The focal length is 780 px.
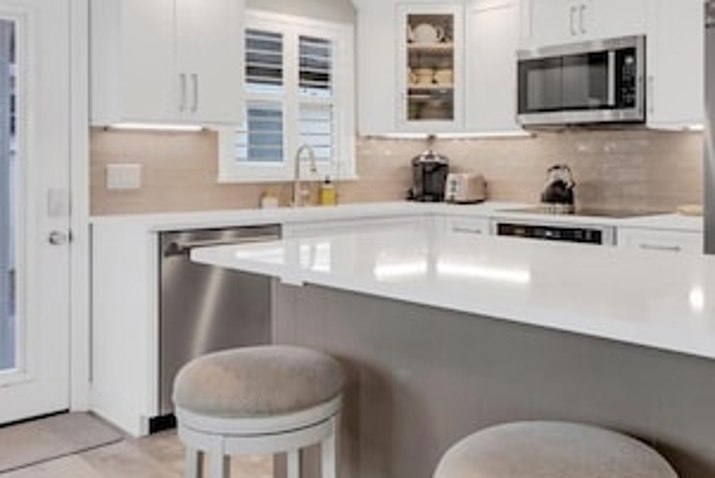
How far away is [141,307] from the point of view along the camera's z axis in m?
3.75

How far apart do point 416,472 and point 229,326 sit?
196 cm

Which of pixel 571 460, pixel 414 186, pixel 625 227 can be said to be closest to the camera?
pixel 571 460

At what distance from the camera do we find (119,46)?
381cm

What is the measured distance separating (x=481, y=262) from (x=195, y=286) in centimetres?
212

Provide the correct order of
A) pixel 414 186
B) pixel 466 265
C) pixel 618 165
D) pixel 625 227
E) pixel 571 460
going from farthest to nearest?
1. pixel 414 186
2. pixel 618 165
3. pixel 625 227
4. pixel 466 265
5. pixel 571 460

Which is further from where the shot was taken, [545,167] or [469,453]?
[545,167]

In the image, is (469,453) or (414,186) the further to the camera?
(414,186)

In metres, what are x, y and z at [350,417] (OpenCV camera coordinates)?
(-0.01, 0.52, 2.39)

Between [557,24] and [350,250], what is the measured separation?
2719 mm

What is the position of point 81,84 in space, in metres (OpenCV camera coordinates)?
(-1.36, -0.78, 3.99)

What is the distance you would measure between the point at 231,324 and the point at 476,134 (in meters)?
2.01

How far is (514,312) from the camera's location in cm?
148

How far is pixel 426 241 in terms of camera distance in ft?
8.27

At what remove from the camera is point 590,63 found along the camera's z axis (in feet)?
13.7

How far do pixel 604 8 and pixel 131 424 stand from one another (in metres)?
3.20

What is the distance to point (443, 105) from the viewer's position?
5032 mm

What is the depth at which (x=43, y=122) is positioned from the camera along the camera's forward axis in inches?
154

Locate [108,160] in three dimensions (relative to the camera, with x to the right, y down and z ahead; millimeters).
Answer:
(-1275, -417, 4154)

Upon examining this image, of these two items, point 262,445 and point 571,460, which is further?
point 262,445

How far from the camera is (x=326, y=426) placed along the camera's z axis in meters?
2.10

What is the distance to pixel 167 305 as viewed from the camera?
3.76 meters

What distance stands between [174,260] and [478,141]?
8.11ft
